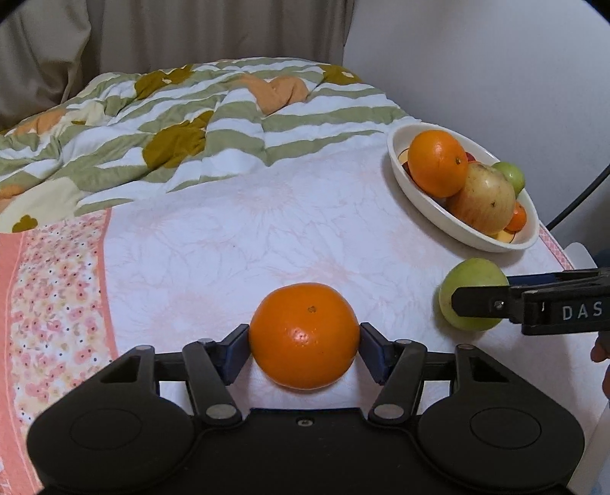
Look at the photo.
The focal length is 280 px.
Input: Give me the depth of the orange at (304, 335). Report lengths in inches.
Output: 5 inches
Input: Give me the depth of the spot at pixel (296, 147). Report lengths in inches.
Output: 24 inches
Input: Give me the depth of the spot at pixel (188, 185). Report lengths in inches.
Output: 17 inches
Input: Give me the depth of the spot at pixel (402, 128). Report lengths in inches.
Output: 11 inches
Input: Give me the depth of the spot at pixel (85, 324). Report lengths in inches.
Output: 6 inches
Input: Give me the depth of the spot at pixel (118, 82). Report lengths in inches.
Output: 27 inches
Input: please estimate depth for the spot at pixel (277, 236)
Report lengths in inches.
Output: 8 inches
